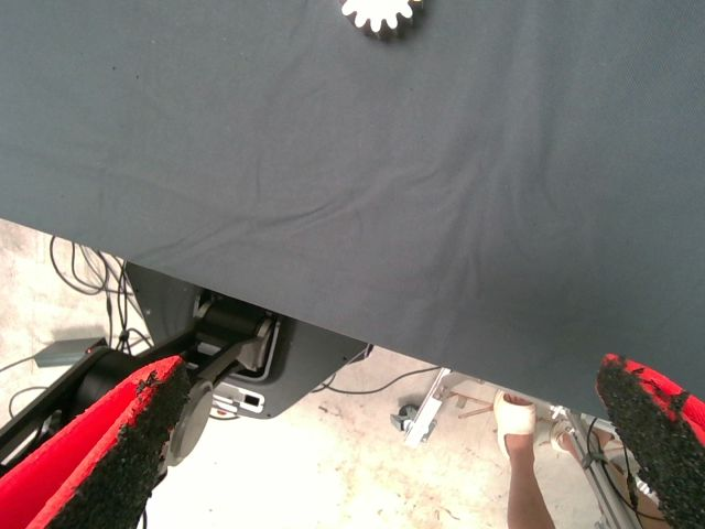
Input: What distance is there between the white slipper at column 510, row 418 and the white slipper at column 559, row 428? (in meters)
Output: 0.154 m
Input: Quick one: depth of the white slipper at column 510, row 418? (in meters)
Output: 1.252 m
